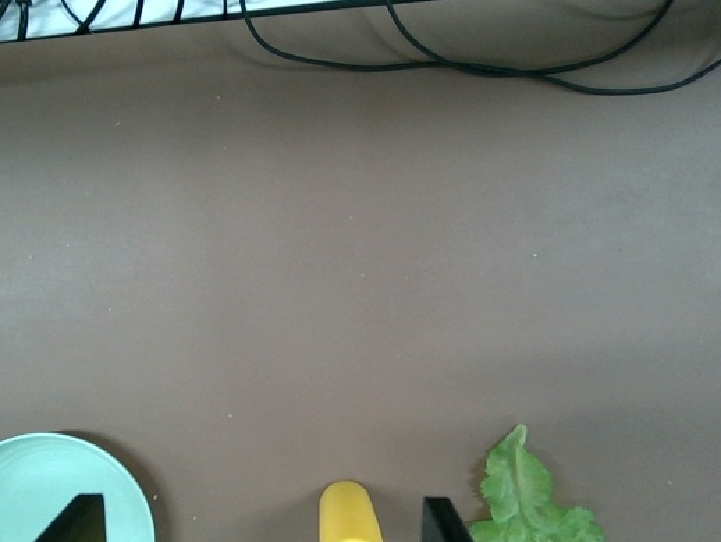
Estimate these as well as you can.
Q: Toward which side of the image, left or right, must the green lettuce leaf move to be horizontally centred?
A: Left
Q: Going by the image alone, is the mint-green plate @ (x=17, y=485) on the right or the left of the green lettuce leaf?
A: Left
Q: In the direction the gripper is pointing, would moving 76 centimeters take the fingertips beyond the mint-green plate @ (x=17, y=485)? (Y/N)
A: Y
Q: Considering only down and up in the image, which one backs the gripper off from the green lettuce leaf?
A: Up
